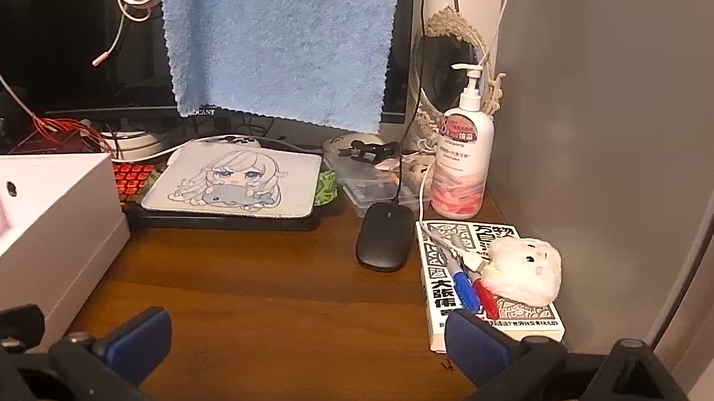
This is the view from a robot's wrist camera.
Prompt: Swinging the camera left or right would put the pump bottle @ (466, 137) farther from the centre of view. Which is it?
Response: left

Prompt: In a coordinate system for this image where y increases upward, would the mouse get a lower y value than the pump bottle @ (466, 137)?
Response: yes

